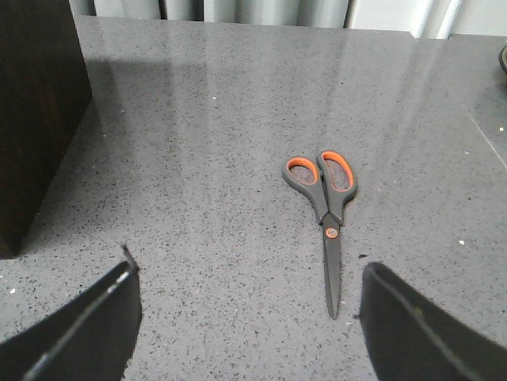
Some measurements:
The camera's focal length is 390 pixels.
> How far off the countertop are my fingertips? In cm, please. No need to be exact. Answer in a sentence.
I'd estimate 18 centimeters.
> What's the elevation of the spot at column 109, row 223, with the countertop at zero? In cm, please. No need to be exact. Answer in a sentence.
It's 0 centimeters up.
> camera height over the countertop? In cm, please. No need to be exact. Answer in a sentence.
It's 28 centimeters up.
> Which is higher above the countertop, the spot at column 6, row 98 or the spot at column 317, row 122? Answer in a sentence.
It's the spot at column 6, row 98.
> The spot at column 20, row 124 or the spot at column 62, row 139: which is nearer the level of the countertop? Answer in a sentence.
It's the spot at column 62, row 139.
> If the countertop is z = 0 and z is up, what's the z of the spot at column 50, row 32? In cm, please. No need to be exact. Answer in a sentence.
It's 11 centimeters up.
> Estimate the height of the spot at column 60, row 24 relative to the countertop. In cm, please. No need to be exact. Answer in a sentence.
It's 11 centimeters up.
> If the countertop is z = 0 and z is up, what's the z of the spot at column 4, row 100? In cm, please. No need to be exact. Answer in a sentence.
Its height is 11 centimeters.
